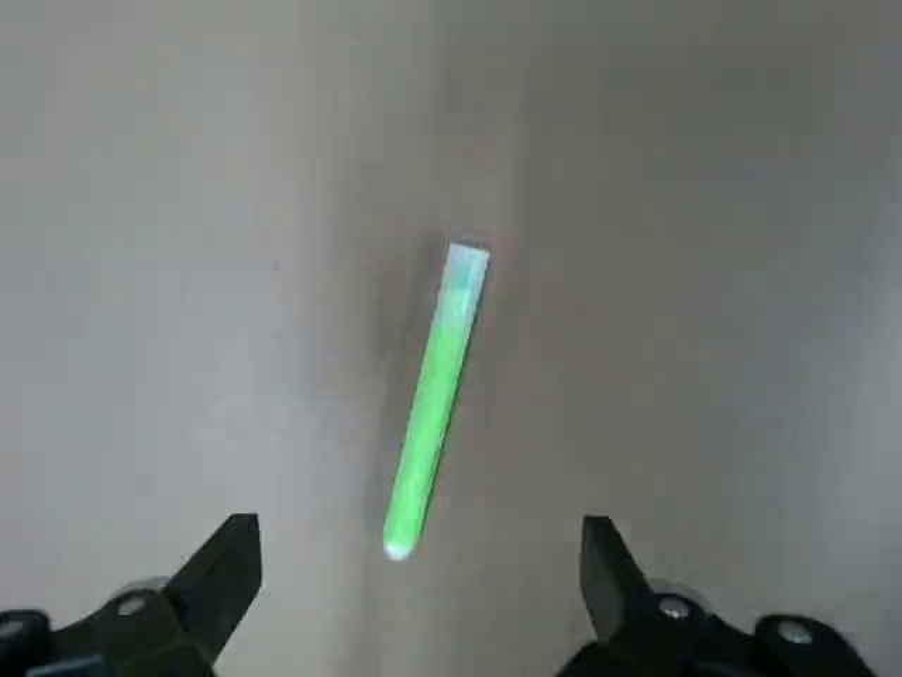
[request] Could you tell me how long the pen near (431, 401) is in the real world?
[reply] 13 cm.
